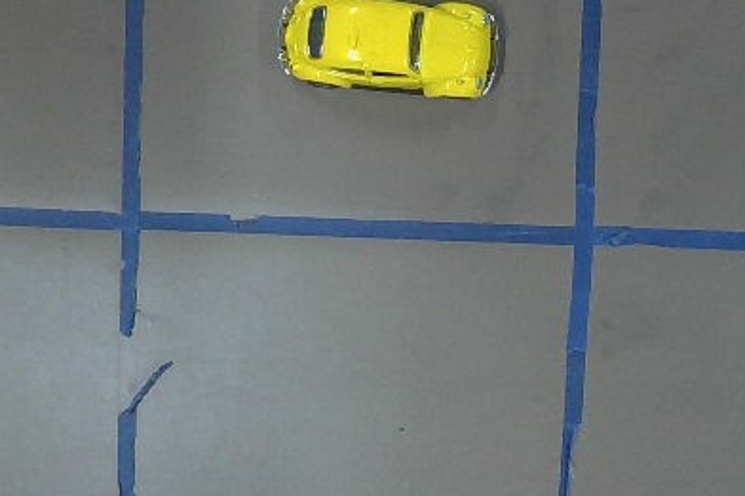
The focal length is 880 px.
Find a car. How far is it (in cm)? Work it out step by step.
Position in the image: (339, 40)
Edges: (280, 35), (498, 53)
Size in the image = √((498 − 280)² + (53 − 35)²) = 219 px
True size ≈ 11.3 cm
Depth = focal length × true size ÷ size in the image = 880 × 11.3 ÷ 219 = 45.4 cm
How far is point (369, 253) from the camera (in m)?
0.479
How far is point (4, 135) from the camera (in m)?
0.480
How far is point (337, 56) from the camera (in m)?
0.439
